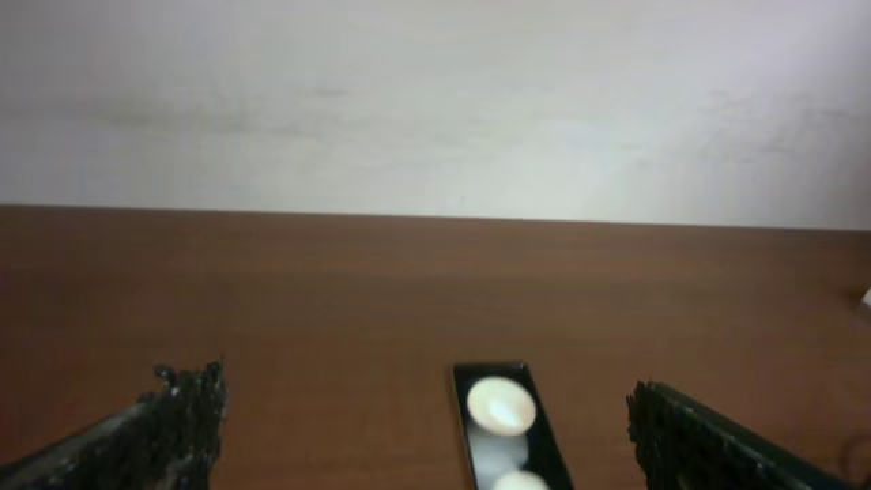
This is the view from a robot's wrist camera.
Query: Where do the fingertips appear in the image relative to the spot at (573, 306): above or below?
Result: In the image, the fingertips are below the spot at (573, 306).
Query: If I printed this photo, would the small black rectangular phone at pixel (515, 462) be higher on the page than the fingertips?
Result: No.
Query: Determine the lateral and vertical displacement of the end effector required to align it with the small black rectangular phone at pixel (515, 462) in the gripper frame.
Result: Go 5.8 cm right and 21.3 cm down.
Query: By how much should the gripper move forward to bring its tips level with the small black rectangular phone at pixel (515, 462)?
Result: 15.0 cm forward.
